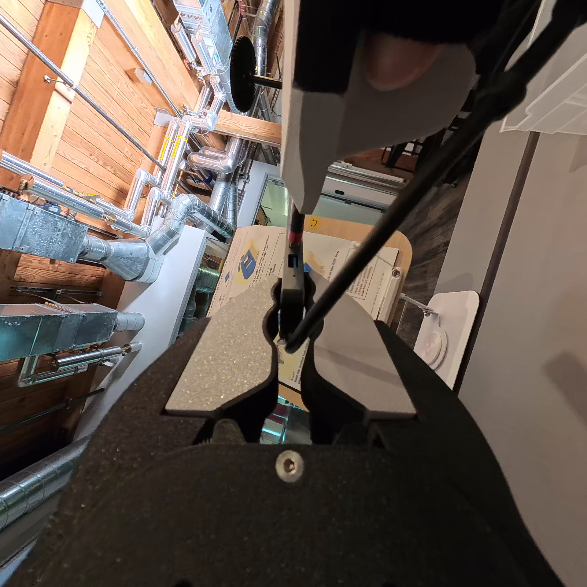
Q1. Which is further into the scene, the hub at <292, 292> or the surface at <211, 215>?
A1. surface at <211, 215>

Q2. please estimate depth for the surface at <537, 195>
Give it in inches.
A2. 13.4

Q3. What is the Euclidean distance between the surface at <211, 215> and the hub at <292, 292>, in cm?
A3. 330.5

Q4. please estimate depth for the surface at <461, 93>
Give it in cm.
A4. 7.8

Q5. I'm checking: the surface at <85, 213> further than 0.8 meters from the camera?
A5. Yes

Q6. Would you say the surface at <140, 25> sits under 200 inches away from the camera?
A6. Yes

